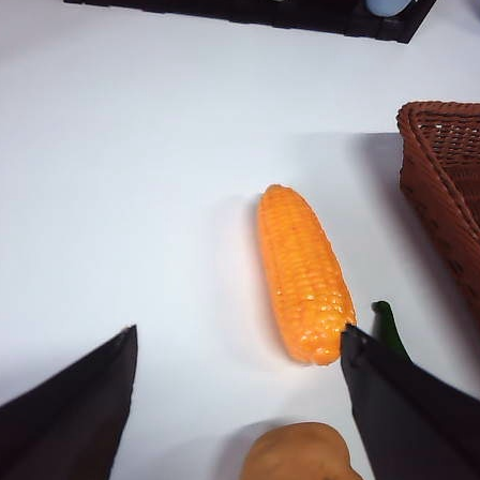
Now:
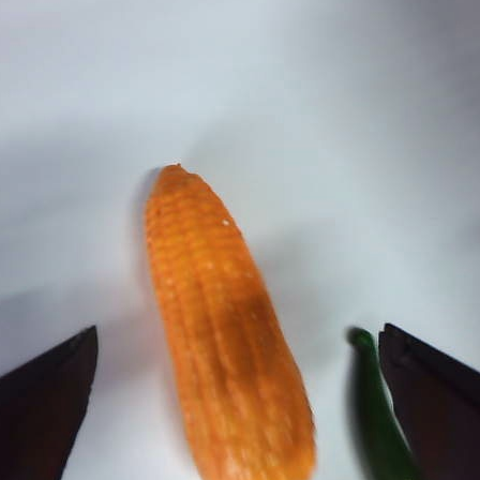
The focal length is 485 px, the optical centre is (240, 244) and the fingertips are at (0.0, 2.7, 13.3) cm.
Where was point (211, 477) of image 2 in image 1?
[291, 337]
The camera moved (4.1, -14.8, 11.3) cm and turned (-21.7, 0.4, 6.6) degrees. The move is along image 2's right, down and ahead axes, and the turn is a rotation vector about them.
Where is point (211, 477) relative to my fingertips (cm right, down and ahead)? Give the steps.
Same point in image 1: (291, 337)
Lens distortion: small
With the camera's turn undone = (291, 337) rotated by (21.7, -0.4, -6.6) degrees = (287, 145)
Parallax in y = 145 - 477 = -332 px
Pixels from centre = 145 - 244 = -99 px
Depth = (focal length · move down - pixels from centre · move ahead) / parallax = (485 · (-14.8) - (-99) · 11.3) / (-332) = (-7178 - (-1118.7)) / (-332) = -6059.3 / (-332) = 18.3 cm
Right of the camera = (x - centre x) · depth / focal length = (211 - 240) · 18.3 / 485 = -1.1 cm
Down from the camera = (y - centre y) · depth / focal length = (477 - 244) · 18.3 / 485 = 8.8 cm
Offset = (right, down, depth) - fingertips = (-1.1, 8.8, 18.3) - (0.0, 2.7, 13.3) = (-1.1, 6.1, 5.0) cm
Would the fingertips close on that exact spot? no
